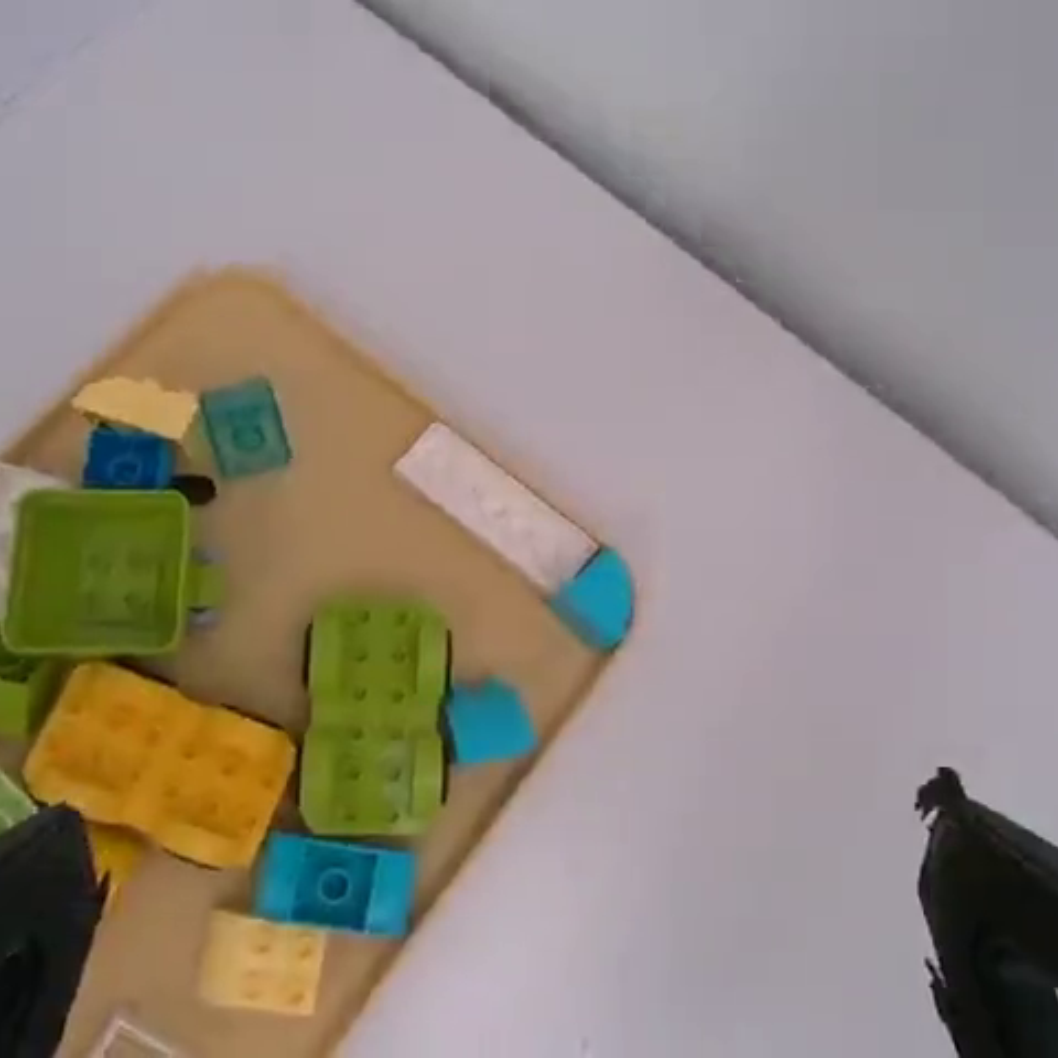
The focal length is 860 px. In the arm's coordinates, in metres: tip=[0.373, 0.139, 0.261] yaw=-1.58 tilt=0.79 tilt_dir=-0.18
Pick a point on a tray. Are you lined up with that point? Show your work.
Tray: pixel (314, 519)
Where the gripper would land if lowered straight down: (404, 831)
Error right in the image: about -0.045 m
Error up in the image: about 0.135 m
Image right, in the arm's axes = (cos(yaw), sin(yaw)) = (cos(-1.58), sin(-1.58)) = (-0.009, -1.000)
Image up, in the arm's axes = (-sin(yaw), cos(yaw)) = (1.000, -0.009)
Move = error right * image right + error up * image up = -0.045 * (-0.009, -1.000) + 0.135 * (1.000, -0.009) = (0.135, 0.044) m
Goal = tip + move = (0.373, 0.139) + (0.135, 0.044) = (0.508, 0.183) m
Distance to move = sqrt(0.135^2 + 0.044^2) = 0.142 m
Lined up (within 0.02 m)? 0.142 >= 0.02, so no
